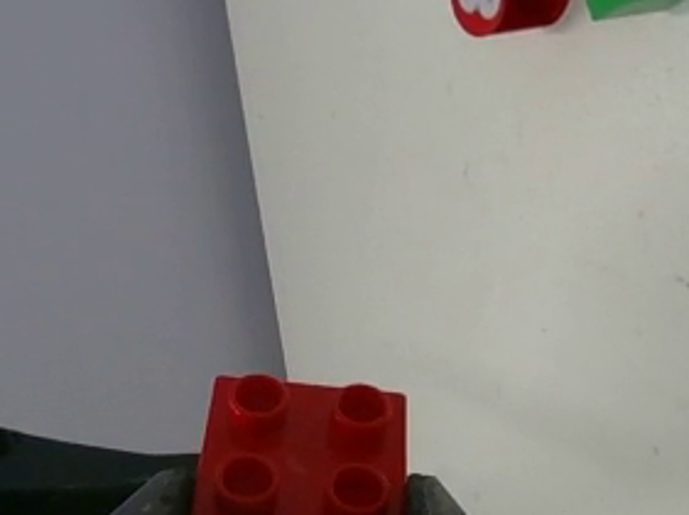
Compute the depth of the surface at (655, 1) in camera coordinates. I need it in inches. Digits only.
12.6
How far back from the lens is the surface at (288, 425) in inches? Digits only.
5.8
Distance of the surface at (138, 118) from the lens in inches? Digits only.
29.7
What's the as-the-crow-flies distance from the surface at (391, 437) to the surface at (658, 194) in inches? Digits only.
9.4
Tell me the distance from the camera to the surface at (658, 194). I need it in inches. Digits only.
14.0
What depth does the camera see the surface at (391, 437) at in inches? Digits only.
5.8
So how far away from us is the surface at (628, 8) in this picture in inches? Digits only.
12.6
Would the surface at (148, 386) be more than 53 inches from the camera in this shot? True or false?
false
